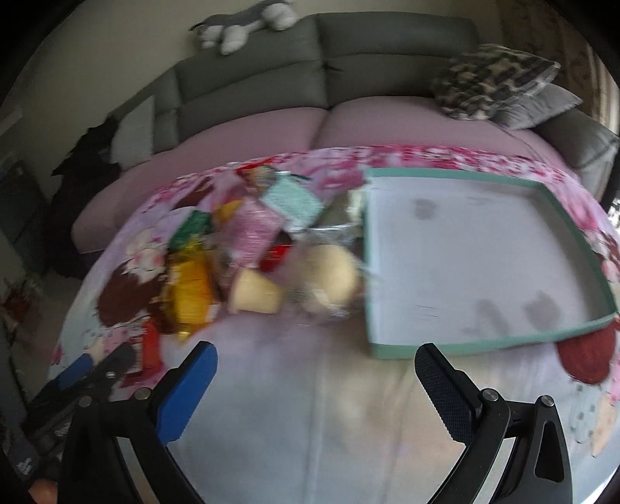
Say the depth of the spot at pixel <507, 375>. 12.4 centimeters.
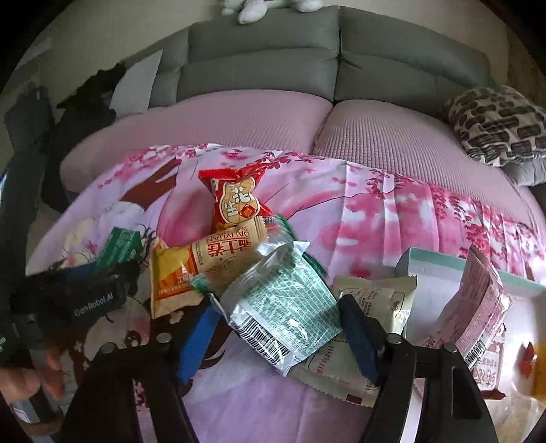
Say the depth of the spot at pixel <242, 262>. 13.3 centimeters.
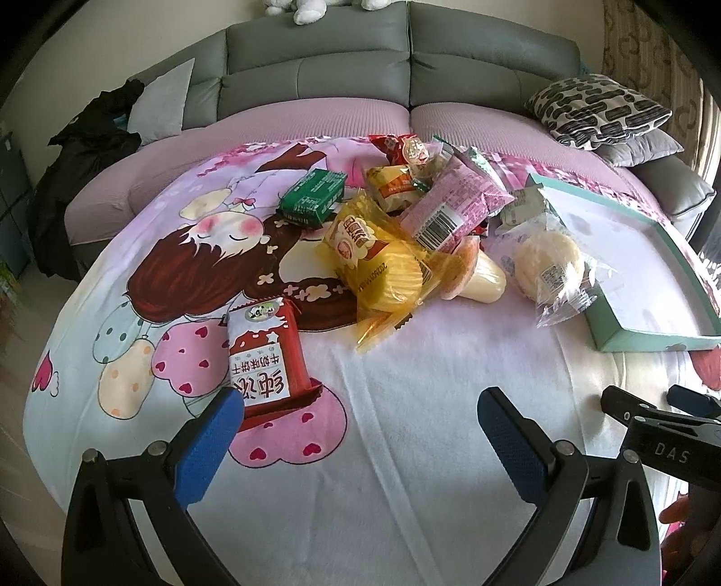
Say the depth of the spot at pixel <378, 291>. 14.3 centimeters.
